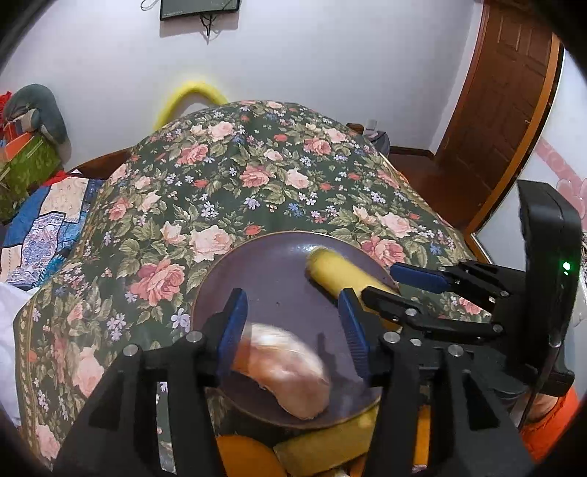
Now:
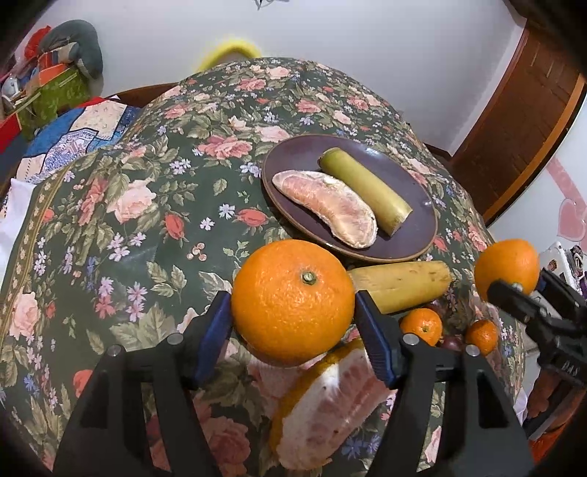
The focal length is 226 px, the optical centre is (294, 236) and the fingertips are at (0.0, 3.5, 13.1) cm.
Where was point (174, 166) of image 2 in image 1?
[111, 327]
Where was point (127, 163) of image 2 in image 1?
[71, 326]
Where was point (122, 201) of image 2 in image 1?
[81, 375]
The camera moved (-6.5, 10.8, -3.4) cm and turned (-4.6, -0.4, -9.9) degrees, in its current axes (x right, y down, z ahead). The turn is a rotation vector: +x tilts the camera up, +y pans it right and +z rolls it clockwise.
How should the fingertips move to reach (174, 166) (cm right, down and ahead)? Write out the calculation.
Match in image 1: (111, 327)
Lens distortion: too large to triangulate
Depth by eye ≈ 18.5 cm
Right of the camera ≈ -11.3 cm
Down from the camera ≈ -6.6 cm
From the fingertips = (right, down, depth) − fingertips = (-11.3, -6.6, 18.5) − (0.0, 3.5, 13.1) = (-11.3, -10.1, 5.4) cm
Is that point where the fingertips would close? no
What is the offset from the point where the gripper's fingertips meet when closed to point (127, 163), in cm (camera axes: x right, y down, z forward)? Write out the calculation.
Match in image 1: (71, 326)
Lens distortion: too large to triangulate
Depth by eye ≈ 16.1 cm
Right of the camera ≈ -15.7 cm
Down from the camera ≈ -6.9 cm
From the fingertips = (right, down, depth) − fingertips = (-15.7, -6.9, 16.1) − (0.0, 3.5, 13.1) = (-15.7, -10.4, 3.0) cm
Is that point where the fingertips would close? no
